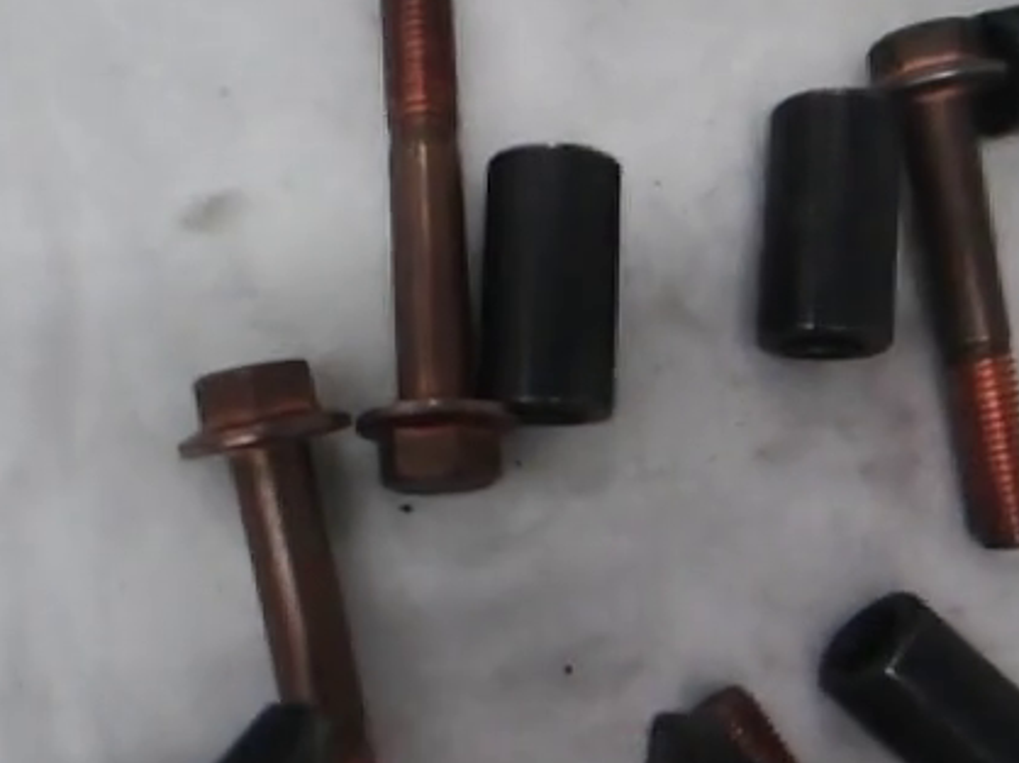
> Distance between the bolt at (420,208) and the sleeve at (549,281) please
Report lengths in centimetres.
2.0 cm
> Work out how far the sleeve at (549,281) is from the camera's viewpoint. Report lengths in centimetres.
15.4 cm
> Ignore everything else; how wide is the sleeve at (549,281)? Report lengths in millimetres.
18 mm
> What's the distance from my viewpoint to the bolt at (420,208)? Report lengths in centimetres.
15.7 cm
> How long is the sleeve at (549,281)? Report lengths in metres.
0.036 m
